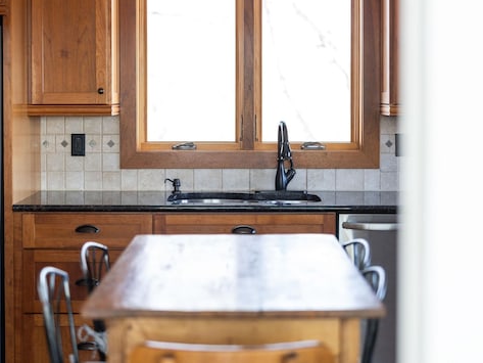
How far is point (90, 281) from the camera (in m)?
2.705
